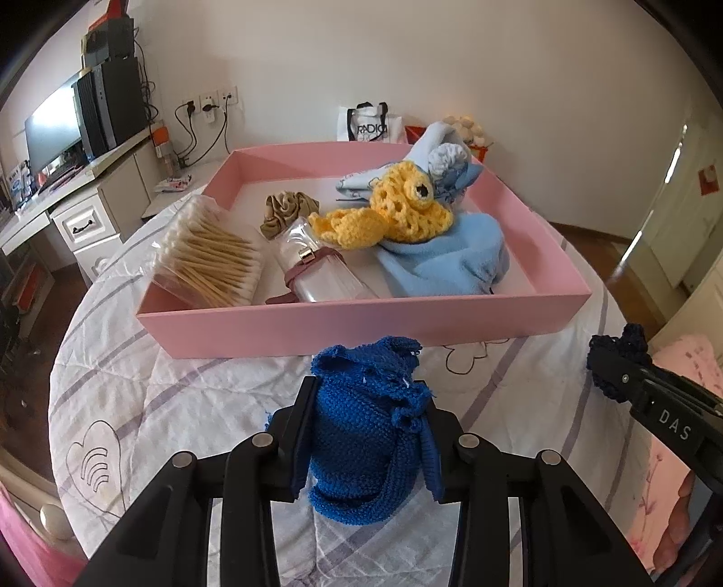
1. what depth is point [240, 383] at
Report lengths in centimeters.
16.3 cm
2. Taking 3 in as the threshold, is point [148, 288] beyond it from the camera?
Yes
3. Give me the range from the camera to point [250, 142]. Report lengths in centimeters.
105.0 cm
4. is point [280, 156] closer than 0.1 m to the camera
No
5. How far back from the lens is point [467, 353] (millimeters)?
186 mm
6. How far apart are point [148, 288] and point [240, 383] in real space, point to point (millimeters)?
85 mm
